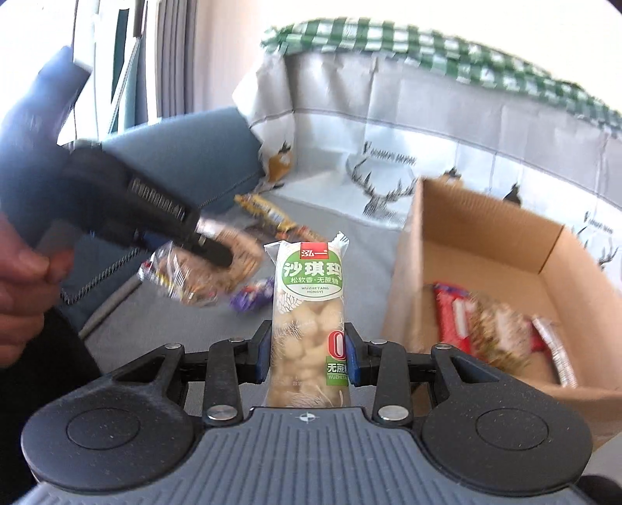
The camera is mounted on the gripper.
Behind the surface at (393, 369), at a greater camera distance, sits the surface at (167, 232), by 7.5 centimeters.
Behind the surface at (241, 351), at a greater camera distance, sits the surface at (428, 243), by 35.1 centimeters.
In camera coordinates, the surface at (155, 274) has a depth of 21.0 centimeters.
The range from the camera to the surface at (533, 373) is 23.3 centimeters.
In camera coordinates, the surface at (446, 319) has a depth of 29.4 centimeters.
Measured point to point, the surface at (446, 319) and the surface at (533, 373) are 13.1 centimeters apart.
